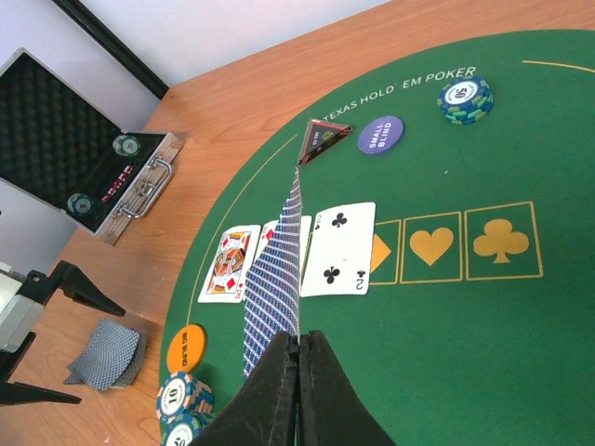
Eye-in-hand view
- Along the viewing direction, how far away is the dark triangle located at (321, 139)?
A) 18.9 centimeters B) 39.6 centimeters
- B
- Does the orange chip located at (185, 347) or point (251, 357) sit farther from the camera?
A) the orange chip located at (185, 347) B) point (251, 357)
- A
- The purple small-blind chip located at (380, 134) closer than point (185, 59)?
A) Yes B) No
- A
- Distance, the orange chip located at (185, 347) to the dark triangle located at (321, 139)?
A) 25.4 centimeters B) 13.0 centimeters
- A
